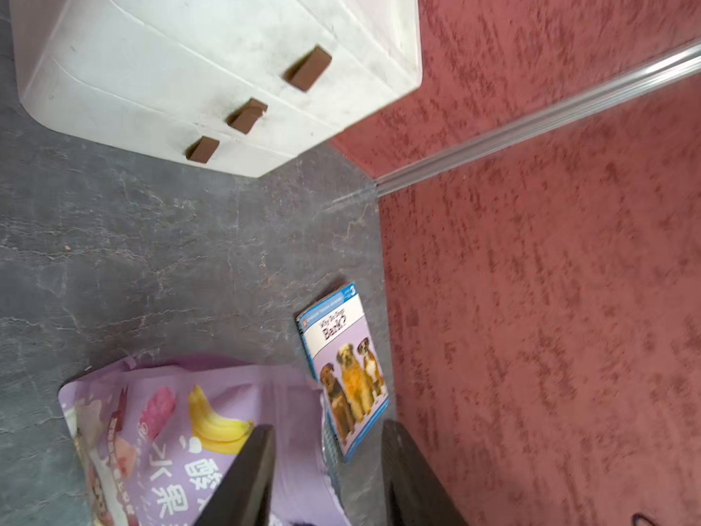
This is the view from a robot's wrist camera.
Work out how far the white foam drawer box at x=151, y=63 is from the camera's viewpoint. I need it in cm. Reply in plain English.

Roughly 22.7 centimeters.

Work out how far the soft lilac foil pouch is from the camera's viewpoint. I need it in cm. Reply in plain English.

Roughly 17.7 centimeters.

What's the planar correction from the current tool axis to the soft lilac foil pouch? I need it in cm. Reply in plain English.

Needs 9.7 centimeters to the left and 8.8 centimeters down to point at the soft lilac foil pouch.

teleop check: sideways distance from claw to the white foam drawer box? I need it in cm. Reply in plain English.

Estimate: 12.7 centimeters to the left.

